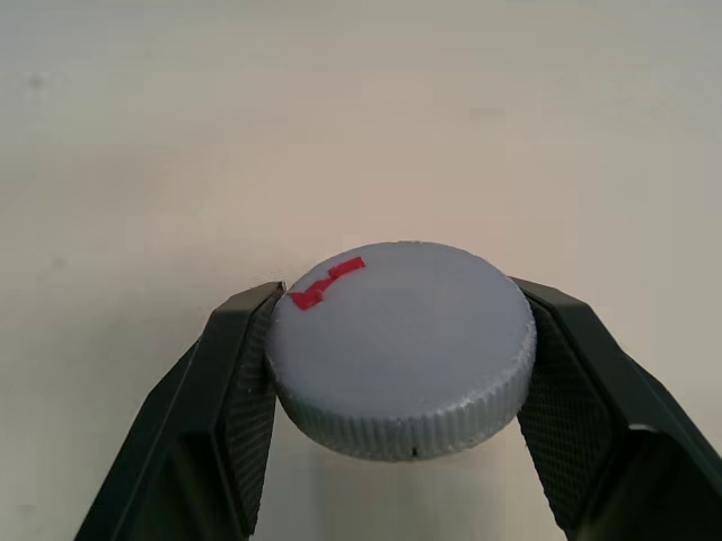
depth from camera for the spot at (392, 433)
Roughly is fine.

6 cm

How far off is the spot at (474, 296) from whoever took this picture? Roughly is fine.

8 cm

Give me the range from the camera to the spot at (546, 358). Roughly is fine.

7 cm

